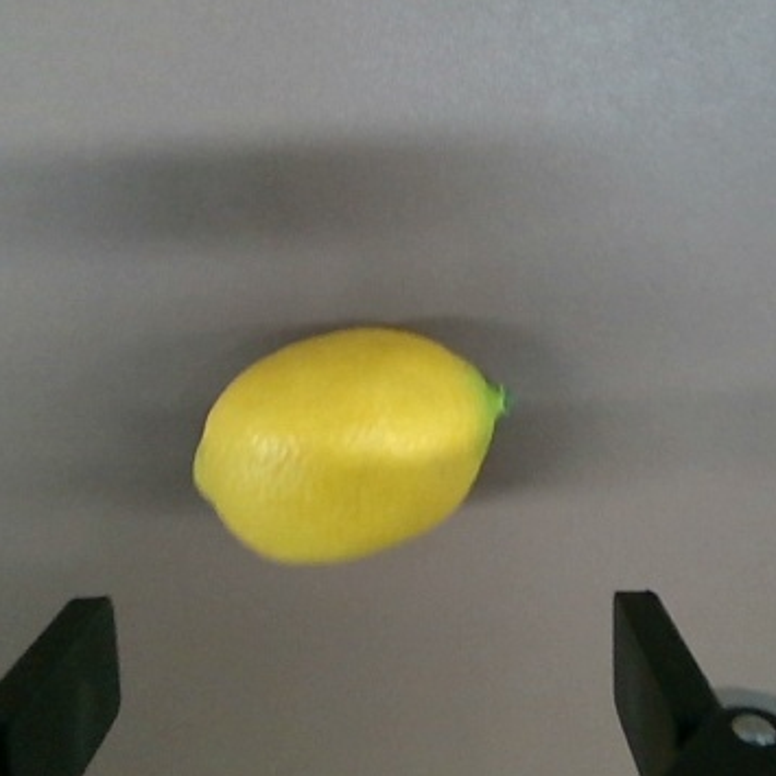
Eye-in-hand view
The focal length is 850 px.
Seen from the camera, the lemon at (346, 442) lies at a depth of 22.3 centimetres.
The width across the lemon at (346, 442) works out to 7.3 centimetres.
